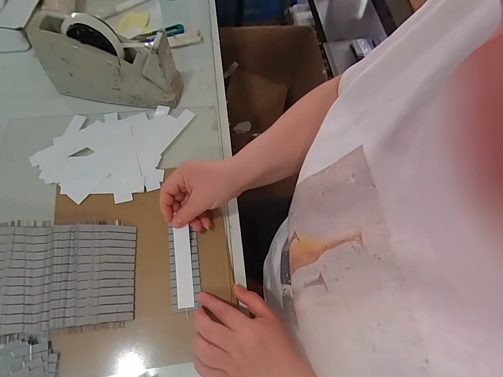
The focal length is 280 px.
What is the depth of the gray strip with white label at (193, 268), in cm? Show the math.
Edges: (170, 225), (175, 312)
Actual span ≈ 11.7 cm
Span in the image = √((175 − 170)² + (312 − 225)²) = 87 px
Distance from the camera = focal length × actual span / span in the image = 280 × 11.7 / 87 = 37.7 cm
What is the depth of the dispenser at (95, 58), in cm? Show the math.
Edges: (30, 44), (180, 74)
Actual span ≈ 24.2 cm
Span in the image = √((180 − 30)² + (74 − 44)²) = 153 px
Distance from the camera = focal length × actual span / span in the image = 280 × 24.2 / 153 = 44.3 cm
